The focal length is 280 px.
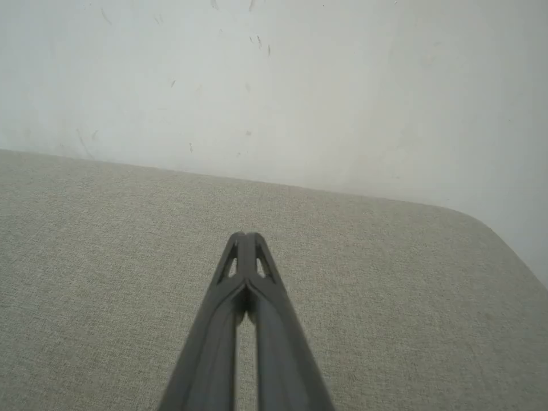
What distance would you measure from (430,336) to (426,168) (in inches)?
15.88

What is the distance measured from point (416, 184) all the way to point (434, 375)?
442 millimetres

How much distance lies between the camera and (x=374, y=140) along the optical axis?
22.13 inches

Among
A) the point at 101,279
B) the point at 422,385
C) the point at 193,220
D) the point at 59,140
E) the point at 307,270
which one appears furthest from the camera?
the point at 59,140

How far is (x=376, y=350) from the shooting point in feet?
0.82

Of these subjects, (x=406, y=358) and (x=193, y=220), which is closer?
(x=406, y=358)

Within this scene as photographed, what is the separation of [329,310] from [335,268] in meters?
0.06

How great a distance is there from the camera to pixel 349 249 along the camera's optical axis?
354mm

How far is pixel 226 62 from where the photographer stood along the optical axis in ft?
1.63

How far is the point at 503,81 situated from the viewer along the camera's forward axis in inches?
19.15

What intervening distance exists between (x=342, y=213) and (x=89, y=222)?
1.112 ft

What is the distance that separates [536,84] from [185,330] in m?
0.65

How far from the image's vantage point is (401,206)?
0.48 meters

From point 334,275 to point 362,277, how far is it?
0.03m

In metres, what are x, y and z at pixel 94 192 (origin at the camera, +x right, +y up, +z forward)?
(-0.255, 0.019, 0.378)

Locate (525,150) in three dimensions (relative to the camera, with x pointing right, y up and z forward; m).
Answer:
(0.467, 0.103, 0.550)

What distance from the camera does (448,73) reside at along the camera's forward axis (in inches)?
19.14

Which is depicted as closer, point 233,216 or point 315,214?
point 233,216

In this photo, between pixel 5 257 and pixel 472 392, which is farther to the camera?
pixel 5 257

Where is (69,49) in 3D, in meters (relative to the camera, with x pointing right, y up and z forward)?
(-0.394, 0.303, 0.499)

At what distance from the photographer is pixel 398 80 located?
49.8 centimetres

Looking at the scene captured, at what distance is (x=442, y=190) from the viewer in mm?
613

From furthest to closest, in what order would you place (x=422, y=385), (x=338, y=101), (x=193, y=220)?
(x=338, y=101) > (x=193, y=220) > (x=422, y=385)
